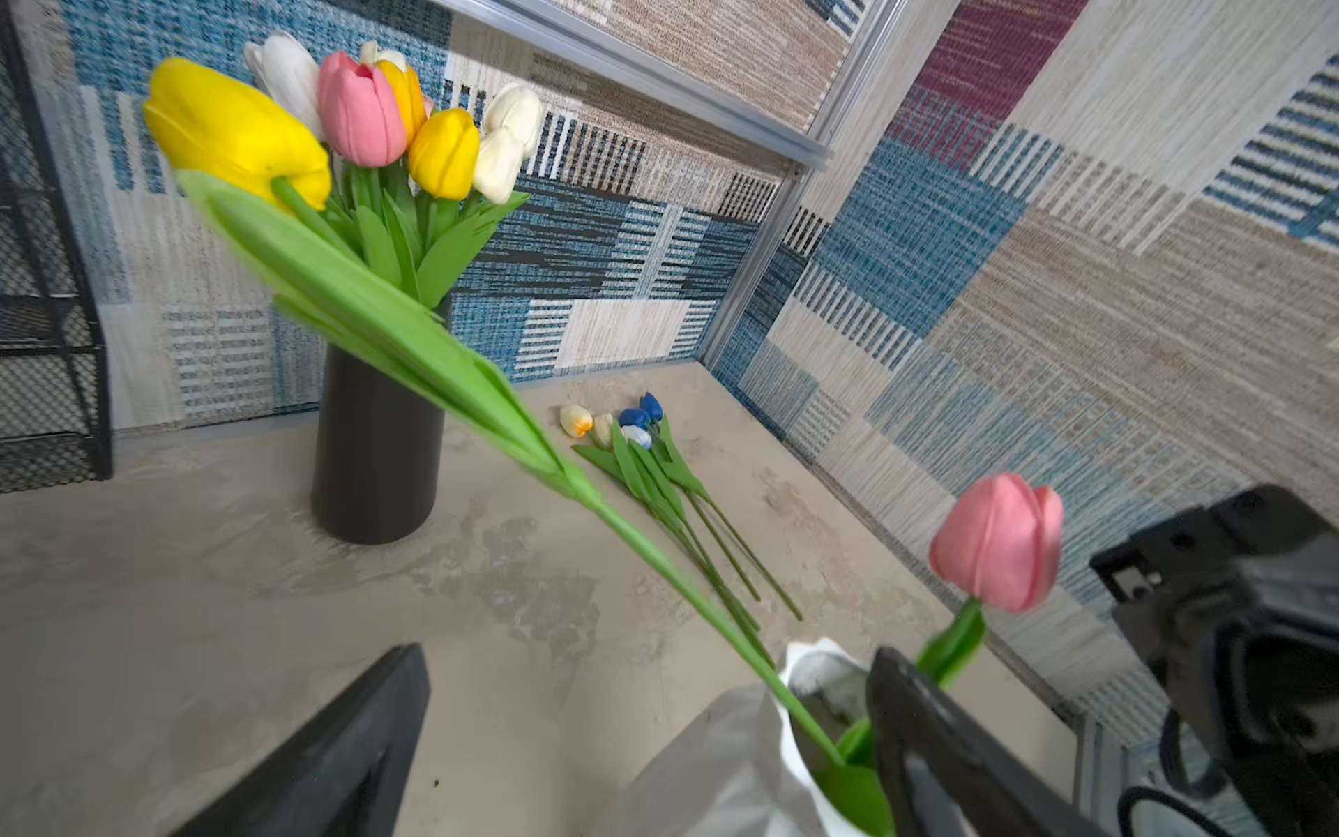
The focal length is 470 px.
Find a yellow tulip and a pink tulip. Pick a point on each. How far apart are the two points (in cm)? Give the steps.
Yellow tulip: at (443, 152), depth ≈ 25.7 cm
Pink tulip: at (997, 542), depth ≈ 16.6 cm
Offset across the image ≈ 29.3 cm
Depth offset = 25.7 − 16.6 = 9.1 cm
Total distance = √(offset across the image² + depth offset²) = √(29.3² + 9.1²) = 30.7 cm
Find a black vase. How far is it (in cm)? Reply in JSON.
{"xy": [379, 437], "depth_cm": 34.3}
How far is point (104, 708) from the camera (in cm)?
27.5
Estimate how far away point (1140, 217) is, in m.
0.513
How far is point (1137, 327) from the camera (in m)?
0.528
